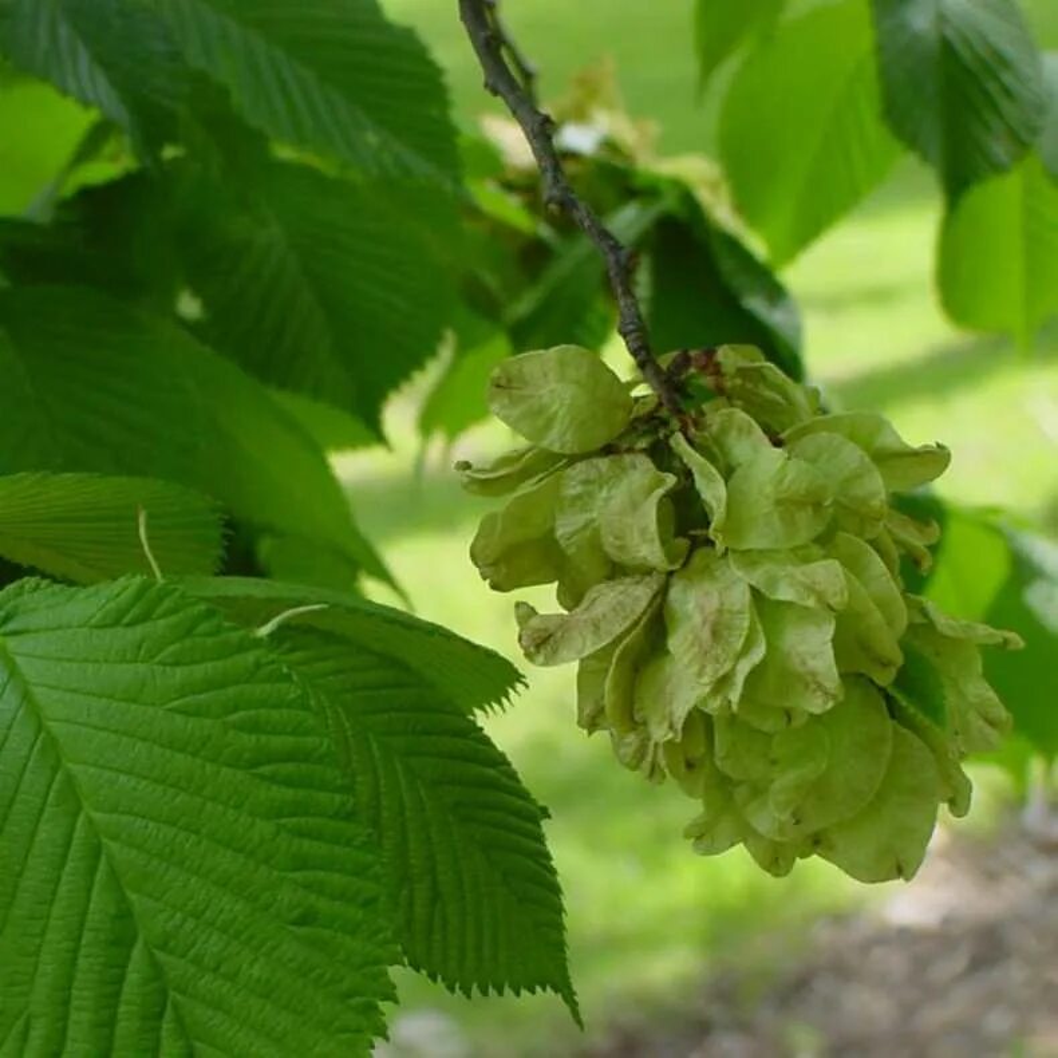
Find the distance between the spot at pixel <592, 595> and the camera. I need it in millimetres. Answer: Roughly 336 millimetres.
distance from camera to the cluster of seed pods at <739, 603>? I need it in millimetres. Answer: 325 millimetres or so.
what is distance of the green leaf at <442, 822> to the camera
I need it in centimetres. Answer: About 34 centimetres from the camera.
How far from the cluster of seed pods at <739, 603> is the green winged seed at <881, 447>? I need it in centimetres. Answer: Roughly 3 centimetres.
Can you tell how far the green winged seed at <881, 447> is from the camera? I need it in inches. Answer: Roughly 14 inches from the viewpoint.
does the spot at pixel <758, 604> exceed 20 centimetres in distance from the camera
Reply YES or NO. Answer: YES.
